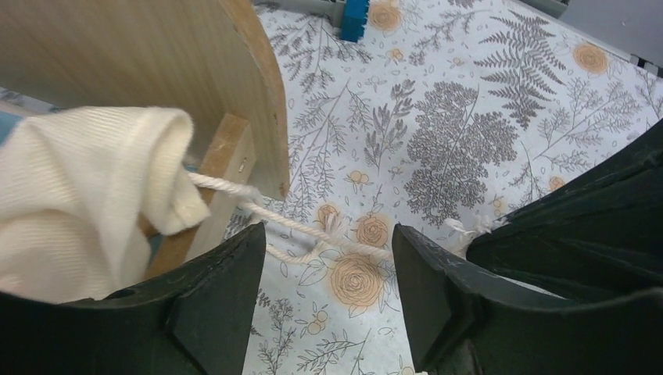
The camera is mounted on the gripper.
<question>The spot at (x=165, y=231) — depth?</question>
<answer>13.0 cm</answer>
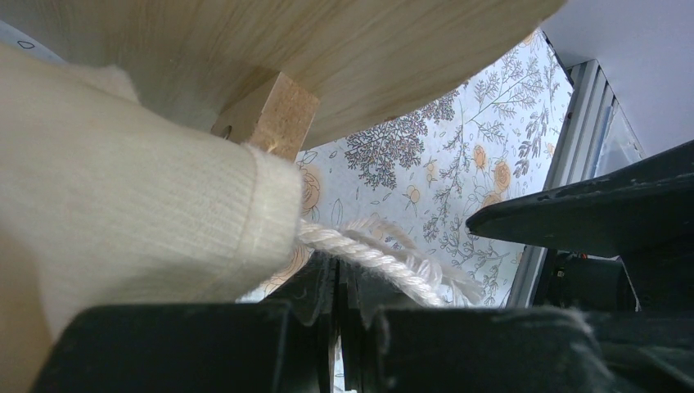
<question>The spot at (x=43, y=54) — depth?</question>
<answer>14.9 cm</answer>
